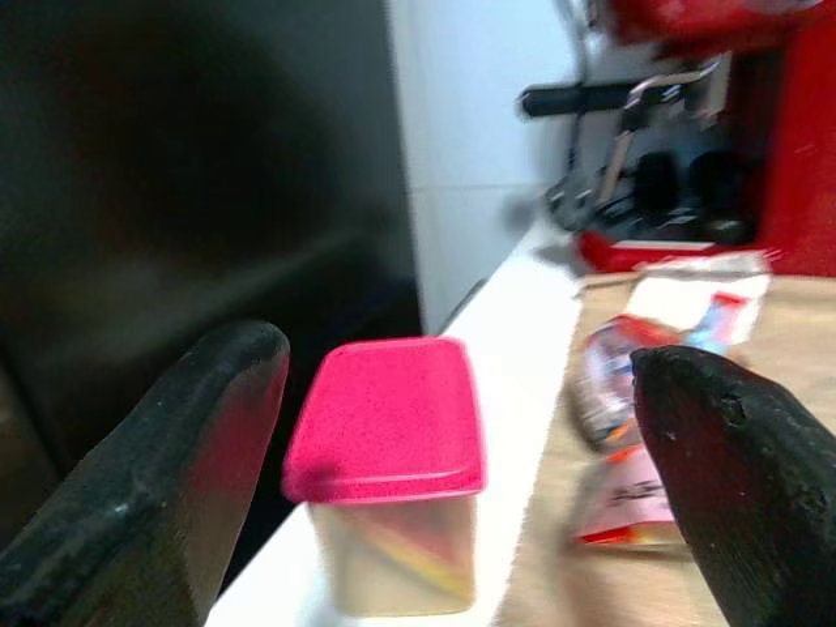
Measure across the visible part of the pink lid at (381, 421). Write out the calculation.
Physical span ≈ 6.1 cm
Edges: (297, 428), (477, 414)
Apparent span = sqrt((477 - 297)^2 + (428 - 414)^2) = 181 px
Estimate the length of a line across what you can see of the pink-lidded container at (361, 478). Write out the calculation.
Physical span ≈ 6.0 cm
Edges: (283, 481), (484, 474)
Apparent span = sqrt((484 - 283)^2 + (481 - 474)^2) = 201 px
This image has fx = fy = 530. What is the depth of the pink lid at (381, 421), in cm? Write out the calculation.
Depth = focal length * physical span / apparent span = 530 * 6.1 / 181 = 17.9 cm
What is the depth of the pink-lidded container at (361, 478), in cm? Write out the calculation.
Depth = focal length * physical span / apparent span = 530 * 6.0 / 201 = 15.8 cm
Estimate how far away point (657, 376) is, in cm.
9.1
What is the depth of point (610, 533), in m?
0.164
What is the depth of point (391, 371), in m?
0.204
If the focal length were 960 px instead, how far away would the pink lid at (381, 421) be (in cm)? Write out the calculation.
Depth = focal length * physical span / apparent span = 960 * 6.1 / 181 = 32.4 cm
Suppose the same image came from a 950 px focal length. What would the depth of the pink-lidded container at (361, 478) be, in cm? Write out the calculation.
Depth = focal length * physical span / apparent span = 950 * 6.0 / 201 = 28.4 cm
